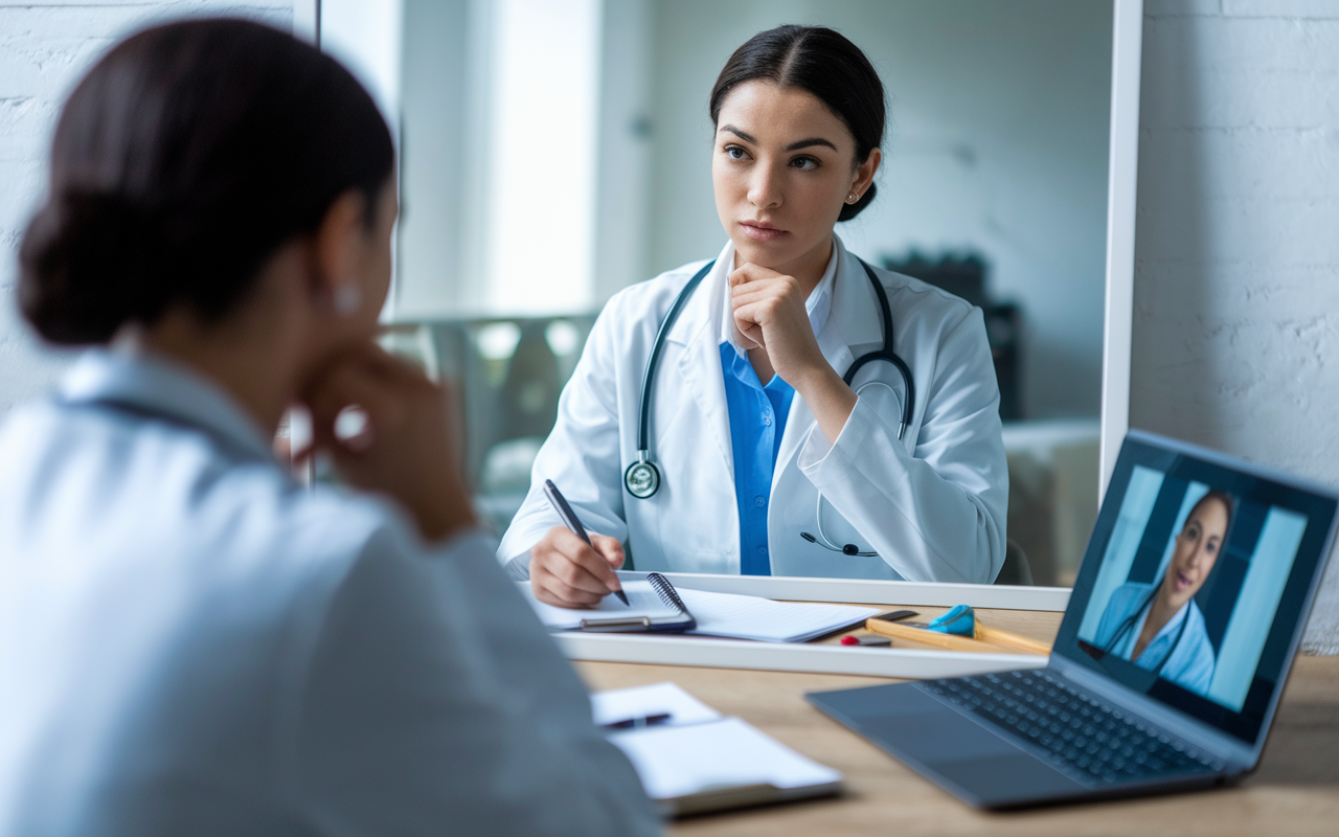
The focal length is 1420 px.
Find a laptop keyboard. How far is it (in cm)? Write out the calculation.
Pixel: (1074, 726)
Endpoints: (927, 680), (1216, 771)
Apparent size = √((1216 − 927)² + (771 − 680)²) = 303 px
True size ≈ 24.0 cm
Depth = focal length × true size ÷ apparent size = 1420 × 24.0 ÷ 303 = 112.5 cm
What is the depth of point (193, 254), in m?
0.820
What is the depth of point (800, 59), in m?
1.652
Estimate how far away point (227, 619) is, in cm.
74.8
